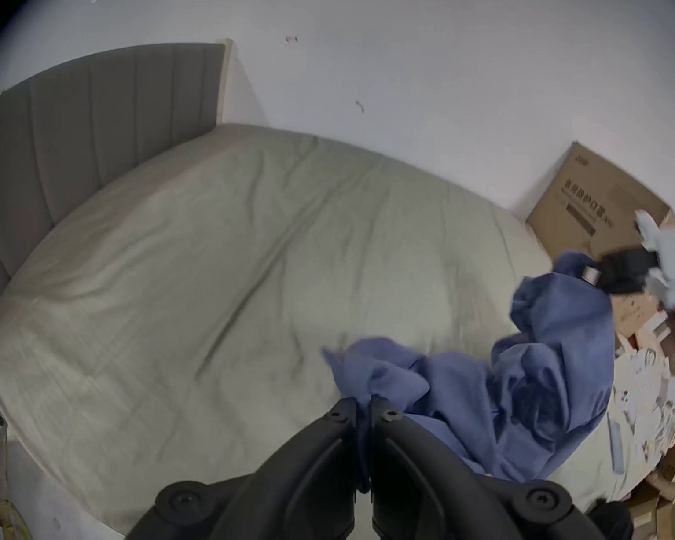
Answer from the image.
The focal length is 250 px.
So which is further, point (197,162) or point (257,249)?
point (197,162)
How far away does point (310,403) sit from the point where this was shot?
23.3 cm
does point (423,275) sit further than 30 cm away from the lens
yes
How far are point (257,249) and point (423,275) from each other?
28.6 cm
